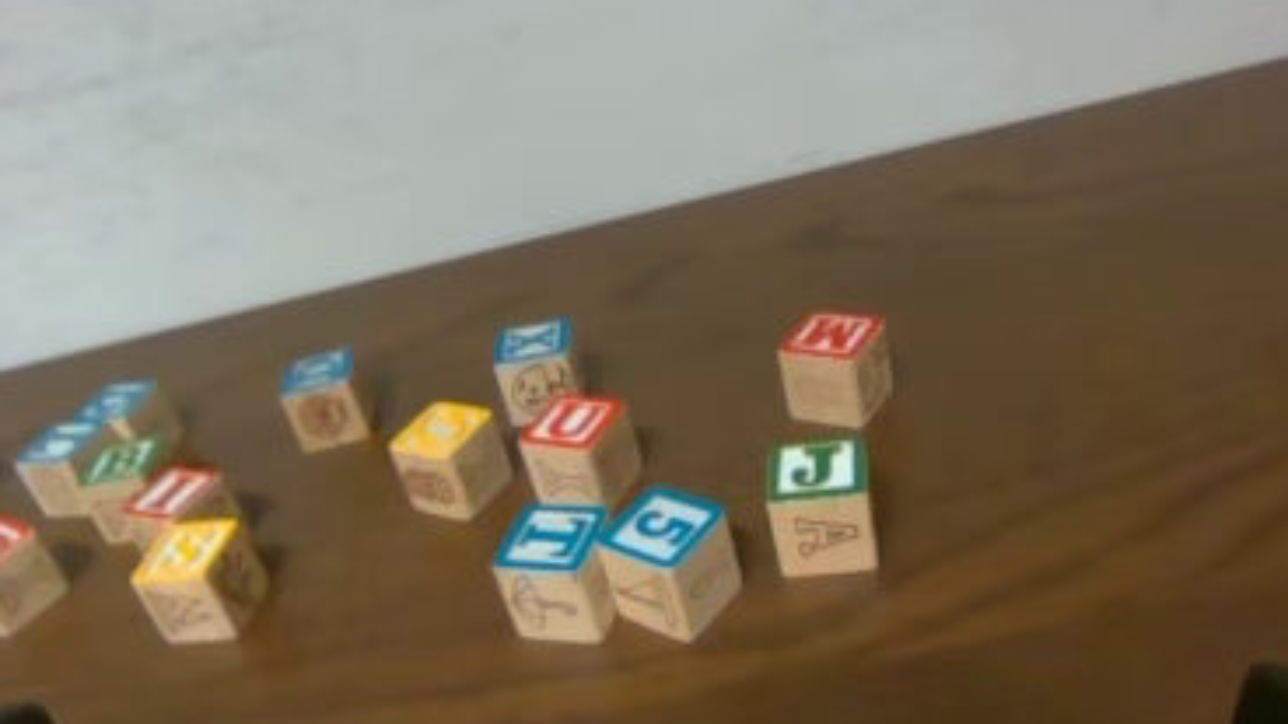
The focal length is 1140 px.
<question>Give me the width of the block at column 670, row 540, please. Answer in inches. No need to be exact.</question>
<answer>2 inches</answer>
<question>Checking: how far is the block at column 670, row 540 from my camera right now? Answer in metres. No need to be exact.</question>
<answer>0.34 metres</answer>
